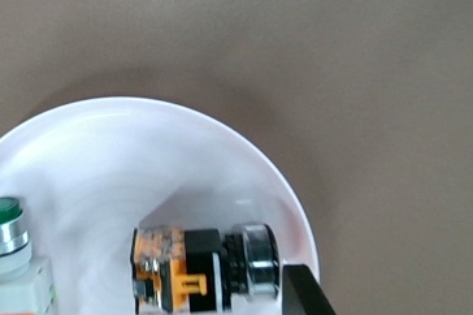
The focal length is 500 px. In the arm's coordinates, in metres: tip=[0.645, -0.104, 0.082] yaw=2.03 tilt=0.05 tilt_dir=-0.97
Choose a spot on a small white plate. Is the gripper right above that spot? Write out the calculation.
Small white plate: at (99, 168)
Spot straight below the gripper: (152, 188)
Gap right in the picture ≈ -0.026 m
Gap up in the picture ≈ 0.011 m
Picture right, in the arm's axes = (cos(yaw), sin(yaw)) = (cos(2.03), sin(2.03)) = (-0.443, 0.896)
Picture up, in the arm's axes = (-sin(yaw), cos(yaw)) = (-0.896, -0.443)
Move = gap right · picture right + gap up · picture up = -0.026 · (-0.443, 0.896) + 0.011 · (-0.896, -0.443) = (0.002, -0.028) m
Goal = tip + move = (0.645, -0.104) + (0.002, -0.028) = (0.647, -0.132) m
Length of the move = √(0.002² + (-0.028)²) = 0.028 m
Lined up (within 0.02 m)? 0.028 ≥ 0.02, so no
